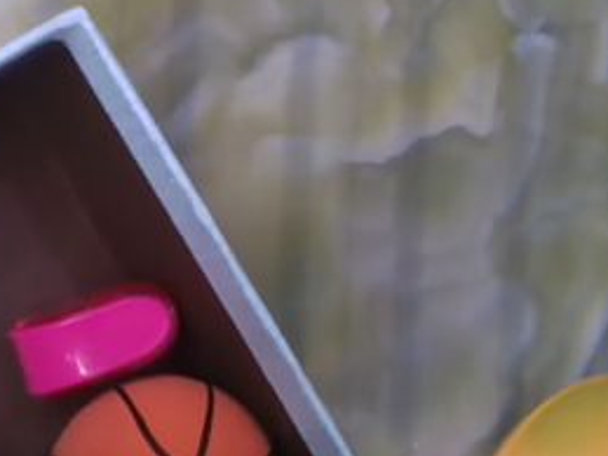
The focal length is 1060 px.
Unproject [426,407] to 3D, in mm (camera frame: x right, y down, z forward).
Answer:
(36, 54, 332)

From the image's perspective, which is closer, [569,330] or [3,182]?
[3,182]

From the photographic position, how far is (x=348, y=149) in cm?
32.5

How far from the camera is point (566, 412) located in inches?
12.92

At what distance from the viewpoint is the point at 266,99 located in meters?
0.313

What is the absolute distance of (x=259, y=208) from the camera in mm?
310

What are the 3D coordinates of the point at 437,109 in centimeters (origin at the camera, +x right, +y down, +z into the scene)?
(4.2, -3.7, 34.2)

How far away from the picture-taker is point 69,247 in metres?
0.279

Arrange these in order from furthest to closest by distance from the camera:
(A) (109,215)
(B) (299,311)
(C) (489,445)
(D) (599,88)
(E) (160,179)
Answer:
1. (D) (599,88)
2. (C) (489,445)
3. (B) (299,311)
4. (A) (109,215)
5. (E) (160,179)

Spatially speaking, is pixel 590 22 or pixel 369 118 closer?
pixel 369 118

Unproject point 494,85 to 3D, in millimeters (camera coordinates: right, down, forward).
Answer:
(61, -46, 352)

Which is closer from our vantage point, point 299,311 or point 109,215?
point 109,215

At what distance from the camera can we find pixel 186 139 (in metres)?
0.300

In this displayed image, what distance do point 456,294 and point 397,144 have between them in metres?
0.050

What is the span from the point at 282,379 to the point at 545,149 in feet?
0.526

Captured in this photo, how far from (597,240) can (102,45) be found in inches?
8.33

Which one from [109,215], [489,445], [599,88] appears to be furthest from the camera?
[599,88]

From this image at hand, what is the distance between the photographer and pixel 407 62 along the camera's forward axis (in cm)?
33.7

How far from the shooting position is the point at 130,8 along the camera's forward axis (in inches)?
11.59

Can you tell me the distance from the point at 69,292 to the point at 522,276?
15.1cm

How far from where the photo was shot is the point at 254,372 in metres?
0.244

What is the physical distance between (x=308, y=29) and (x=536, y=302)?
115mm

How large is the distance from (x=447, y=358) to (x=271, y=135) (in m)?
0.089
